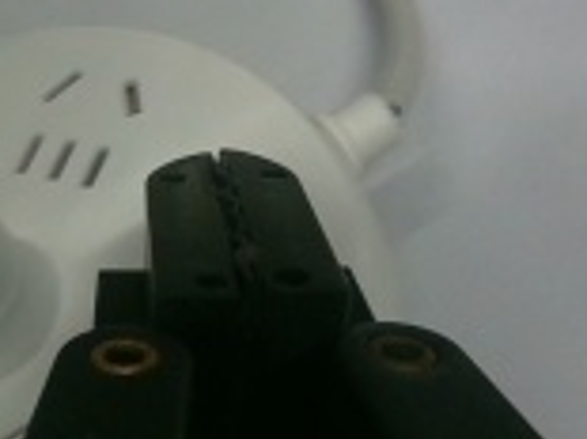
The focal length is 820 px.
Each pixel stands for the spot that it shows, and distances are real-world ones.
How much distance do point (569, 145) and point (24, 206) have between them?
96 mm

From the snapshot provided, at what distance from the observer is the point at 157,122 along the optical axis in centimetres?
13.2

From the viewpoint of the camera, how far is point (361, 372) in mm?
74

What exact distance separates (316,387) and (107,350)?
0.82 inches

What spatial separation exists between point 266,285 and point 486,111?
9.4 centimetres

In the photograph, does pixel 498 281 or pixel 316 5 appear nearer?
pixel 498 281

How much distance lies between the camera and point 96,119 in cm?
13.4

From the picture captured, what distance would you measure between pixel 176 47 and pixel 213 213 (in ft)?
0.189

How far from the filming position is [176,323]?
77 millimetres

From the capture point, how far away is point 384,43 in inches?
6.79

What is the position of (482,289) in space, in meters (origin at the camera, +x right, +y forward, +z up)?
(0.030, 0.144, -0.011)

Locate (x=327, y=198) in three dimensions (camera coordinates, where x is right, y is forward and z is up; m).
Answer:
(0.004, 0.118, 0.003)

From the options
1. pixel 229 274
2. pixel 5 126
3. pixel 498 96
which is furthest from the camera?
pixel 498 96

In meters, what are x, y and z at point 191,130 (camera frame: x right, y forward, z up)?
(-0.017, 0.131, 0.014)

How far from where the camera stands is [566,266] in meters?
0.145

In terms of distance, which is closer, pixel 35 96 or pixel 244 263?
pixel 244 263

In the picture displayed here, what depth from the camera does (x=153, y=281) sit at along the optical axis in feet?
0.264

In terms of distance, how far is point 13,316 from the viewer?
4.38 inches

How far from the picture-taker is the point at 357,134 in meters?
0.136

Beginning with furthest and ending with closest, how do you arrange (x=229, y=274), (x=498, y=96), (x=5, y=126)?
(x=498, y=96) > (x=5, y=126) > (x=229, y=274)

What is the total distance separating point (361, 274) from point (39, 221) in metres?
0.054

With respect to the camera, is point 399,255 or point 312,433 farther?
point 399,255

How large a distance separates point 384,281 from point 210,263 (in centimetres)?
2.7
